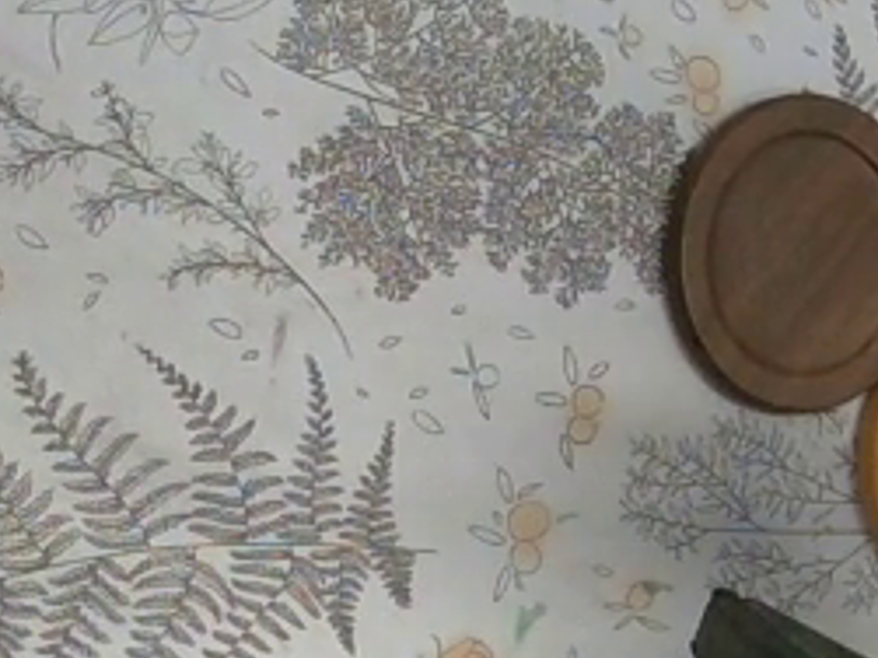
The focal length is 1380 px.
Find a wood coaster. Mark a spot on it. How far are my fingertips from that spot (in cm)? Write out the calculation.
Where the fingertips would meet: at (299, 627), depth ~ 14.9 cm
Wood coaster: at (802, 257), depth ~ 38.7 cm
Ahead = object depth - fingertip depth = 38.7 - 14.9 = 23.8 cm
Right of the fingertips ~ 14.0 cm
Down from the fingertips ~ -7.5 cm
Distance = sqrt(ahead**2 + right**2 + down**2) = sqrt(23.8**2 + 14.0**2 + (-7.5)**2) = 28.6 cm
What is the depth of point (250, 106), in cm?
33.4
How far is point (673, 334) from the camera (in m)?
0.38
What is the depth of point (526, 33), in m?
0.36
